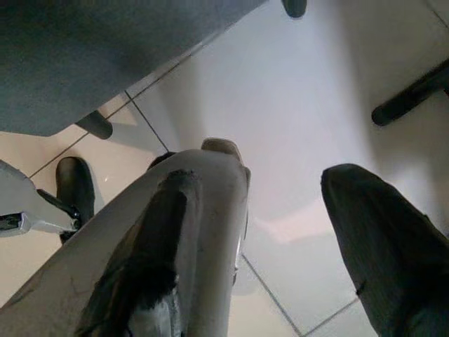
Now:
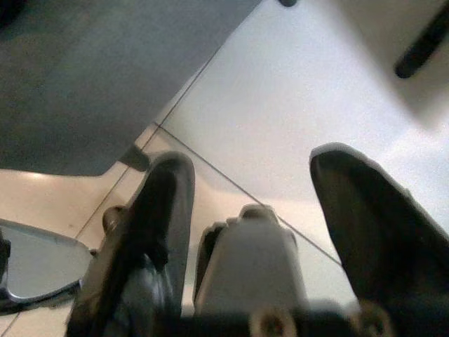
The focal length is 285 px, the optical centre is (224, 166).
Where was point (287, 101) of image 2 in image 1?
[251, 74]
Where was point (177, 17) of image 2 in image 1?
out of view
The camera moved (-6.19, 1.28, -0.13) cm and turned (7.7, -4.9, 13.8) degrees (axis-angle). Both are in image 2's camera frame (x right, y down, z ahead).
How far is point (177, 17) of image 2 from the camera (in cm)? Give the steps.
Match in image 1: out of view, so can't triangulate
Depth ≈ 23.1 cm
